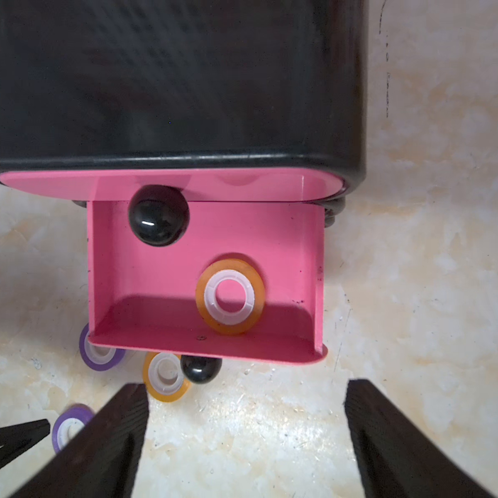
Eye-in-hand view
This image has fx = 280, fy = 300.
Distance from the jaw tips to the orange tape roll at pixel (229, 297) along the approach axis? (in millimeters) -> 118mm
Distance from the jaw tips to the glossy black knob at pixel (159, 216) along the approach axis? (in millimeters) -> 66mm
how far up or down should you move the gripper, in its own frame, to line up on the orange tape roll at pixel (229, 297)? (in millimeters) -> down: 46mm
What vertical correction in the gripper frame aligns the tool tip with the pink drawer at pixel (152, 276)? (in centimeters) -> down: 4cm
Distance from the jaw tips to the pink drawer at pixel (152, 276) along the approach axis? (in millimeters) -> 135mm
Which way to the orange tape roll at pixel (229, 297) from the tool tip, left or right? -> left
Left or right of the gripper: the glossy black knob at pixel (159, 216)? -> left
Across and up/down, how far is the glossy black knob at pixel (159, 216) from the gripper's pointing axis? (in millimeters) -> left: 42mm, then up: 38mm
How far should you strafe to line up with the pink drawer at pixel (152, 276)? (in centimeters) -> left: 8cm
